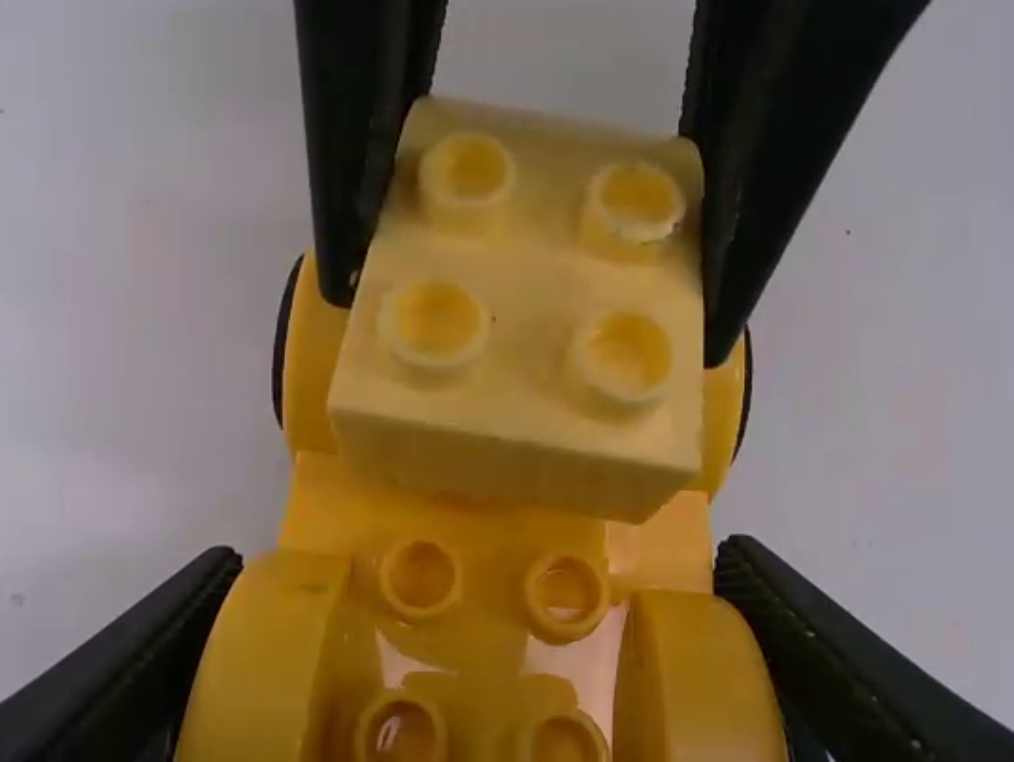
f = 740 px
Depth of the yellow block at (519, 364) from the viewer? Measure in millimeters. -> 74mm
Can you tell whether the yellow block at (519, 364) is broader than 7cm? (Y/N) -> N
